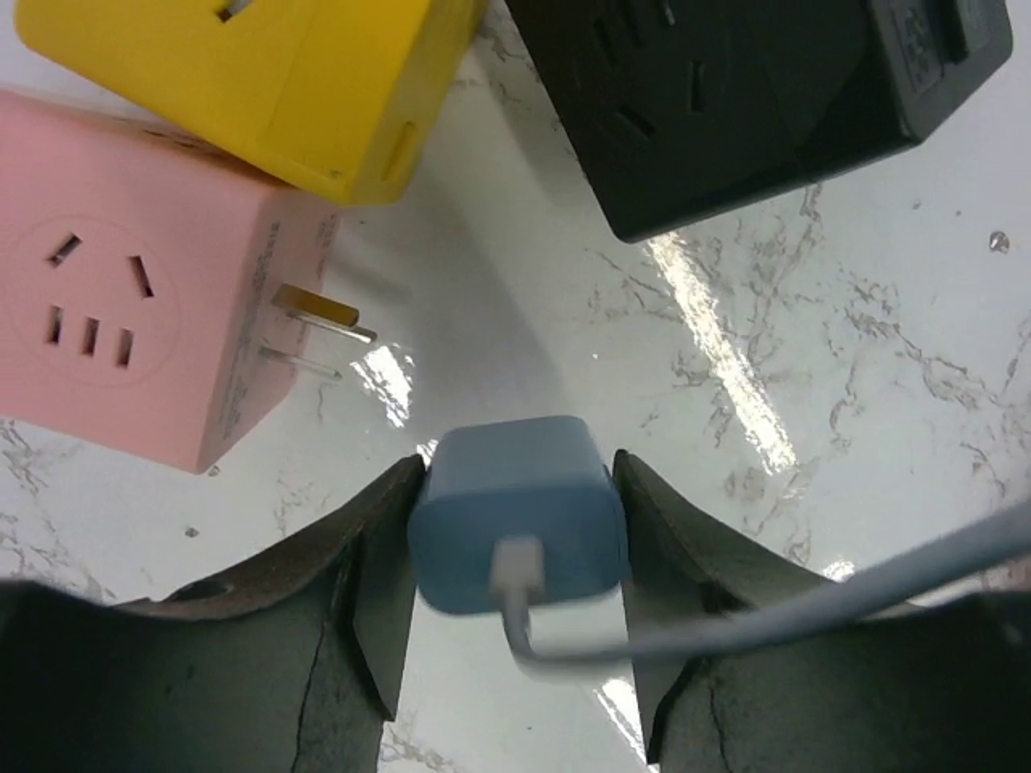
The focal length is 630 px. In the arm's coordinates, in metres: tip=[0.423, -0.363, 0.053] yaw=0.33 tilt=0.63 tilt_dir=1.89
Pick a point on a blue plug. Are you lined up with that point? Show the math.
Blue plug: at (513, 479)
Spot straight below the gripper: (517, 467)
Offset right in the picture ≈ -0.002 m
Offset up in the picture ≈ 0.008 m
Picture right, in the arm's axes = (cos(yaw), sin(yaw)) = (cos(0.33), sin(0.33)) = (0.946, 0.324)
Picture up, in the arm's axes = (-sin(yaw), cos(yaw)) = (-0.324, 0.946)
Move = offset right × picture right + offset up × picture up = -0.002 × (0.946, 0.324) + 0.008 × (-0.324, 0.946) = (-0.004, 0.007) m
Goal = tip + move = (0.423, -0.363) + (-0.004, 0.007) = (0.419, -0.356) m
Length of the move = √((-0.004)² + 0.007²) = 0.008 m
Lined up (within 0.02 m)? 0.008 < 0.02, so yes
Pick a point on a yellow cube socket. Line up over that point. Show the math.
Yellow cube socket: at (324, 92)
Spot straight below the gripper: (517, 467)
Offset right in the picture ≈ -0.032 m
Offset up in the picture ≈ 0.076 m
Picture right, in the arm's axes = (cos(yaw), sin(yaw)) = (cos(0.33), sin(0.33)) = (0.946, 0.324)
Picture up, in the arm's axes = (-sin(yaw), cos(yaw)) = (-0.324, 0.946)
Move = offset right × picture right + offset up × picture up = -0.032 × (0.946, 0.324) + 0.076 × (-0.324, 0.946) = (-0.055, 0.062) m
Goal = tip + move = (0.423, -0.363) + (-0.055, 0.062) = (0.368, -0.301) m
Length of the move = √((-0.055)² + 0.062²) = 0.083 m
Lined up before the move (within 0.02 m)? 0.083 ≥ 0.02, so no
